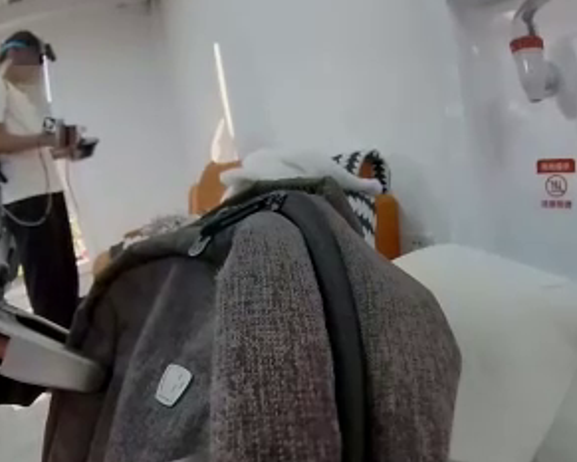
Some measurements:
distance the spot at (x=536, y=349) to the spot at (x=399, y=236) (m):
0.613
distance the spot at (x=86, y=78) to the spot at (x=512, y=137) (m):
3.184
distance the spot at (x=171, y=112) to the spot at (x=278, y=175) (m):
2.441
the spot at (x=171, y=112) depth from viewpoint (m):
2.610
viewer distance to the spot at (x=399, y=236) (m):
0.705
